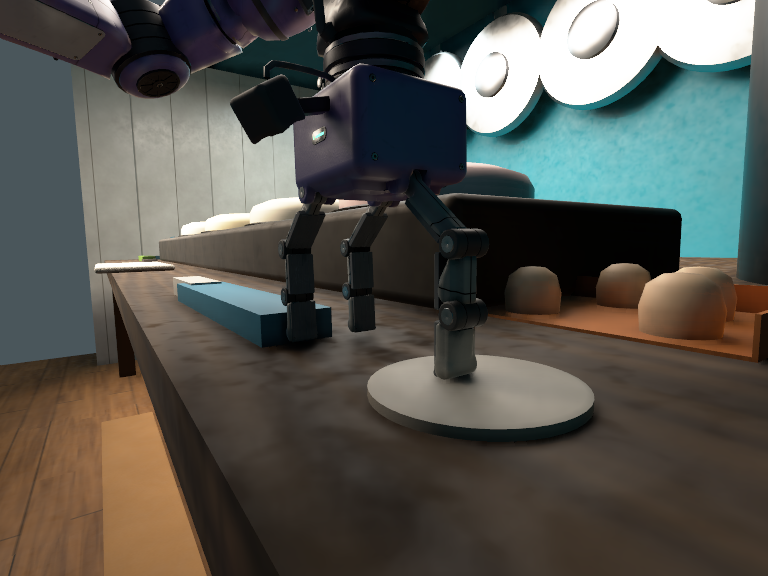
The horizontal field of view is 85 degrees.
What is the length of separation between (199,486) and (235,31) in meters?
0.576

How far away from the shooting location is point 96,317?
323.7cm

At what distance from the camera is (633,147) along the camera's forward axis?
2.176 m

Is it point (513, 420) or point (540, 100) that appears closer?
point (513, 420)

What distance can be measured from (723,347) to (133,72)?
673 mm

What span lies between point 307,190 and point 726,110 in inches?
91.62

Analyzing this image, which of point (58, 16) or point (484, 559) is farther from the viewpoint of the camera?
point (58, 16)

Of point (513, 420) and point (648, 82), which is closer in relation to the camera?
point (513, 420)

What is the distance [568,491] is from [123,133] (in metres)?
3.942

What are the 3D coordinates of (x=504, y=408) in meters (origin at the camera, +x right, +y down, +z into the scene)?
(0.051, 0.051, 0.179)

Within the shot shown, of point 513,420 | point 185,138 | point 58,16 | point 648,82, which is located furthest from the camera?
point 185,138

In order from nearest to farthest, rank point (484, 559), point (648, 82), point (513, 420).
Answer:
point (484, 559)
point (513, 420)
point (648, 82)

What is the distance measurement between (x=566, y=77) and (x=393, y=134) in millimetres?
2500

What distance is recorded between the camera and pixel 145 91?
56.6 cm

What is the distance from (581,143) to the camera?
7.890 ft

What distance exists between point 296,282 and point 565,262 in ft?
1.247

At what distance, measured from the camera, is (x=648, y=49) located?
1.944 metres

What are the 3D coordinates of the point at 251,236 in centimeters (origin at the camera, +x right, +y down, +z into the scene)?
(-31.6, -12.3, 100.3)

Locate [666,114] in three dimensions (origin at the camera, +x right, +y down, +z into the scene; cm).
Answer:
(137.0, -84.1, 204.2)

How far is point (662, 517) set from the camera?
0.116 meters

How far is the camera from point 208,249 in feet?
4.608

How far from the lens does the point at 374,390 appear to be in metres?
0.204

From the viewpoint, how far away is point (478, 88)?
2.725 metres
